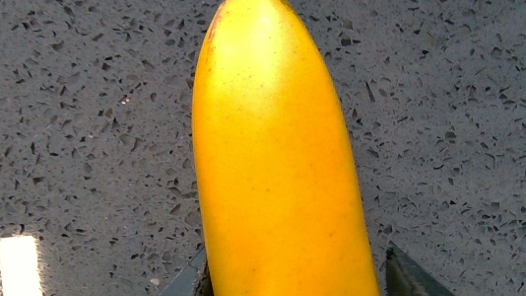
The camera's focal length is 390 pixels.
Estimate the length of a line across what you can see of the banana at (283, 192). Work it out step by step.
Actual span: about 3.3 cm
Endpoints: (202, 212), (357, 175)
Span in pixels = sqrt((357 - 202)^2 + (212 - 175)^2) = 159 px
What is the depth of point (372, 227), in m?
0.12
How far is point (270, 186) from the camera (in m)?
0.07
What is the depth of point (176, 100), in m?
0.11
